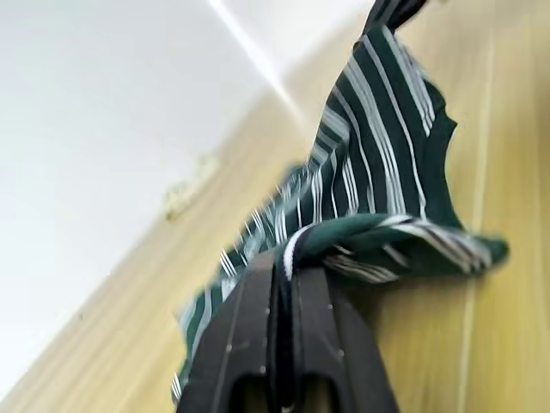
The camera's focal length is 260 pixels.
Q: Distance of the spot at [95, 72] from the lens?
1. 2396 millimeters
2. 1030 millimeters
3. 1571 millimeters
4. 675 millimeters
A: 4.
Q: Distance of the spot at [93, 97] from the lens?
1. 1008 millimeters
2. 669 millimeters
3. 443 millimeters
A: 2.
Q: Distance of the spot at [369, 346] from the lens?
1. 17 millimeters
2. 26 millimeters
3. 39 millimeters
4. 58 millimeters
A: 4.
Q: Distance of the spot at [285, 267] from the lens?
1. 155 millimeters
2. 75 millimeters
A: 2.
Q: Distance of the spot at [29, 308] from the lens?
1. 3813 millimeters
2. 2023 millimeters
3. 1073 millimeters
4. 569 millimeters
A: 4.
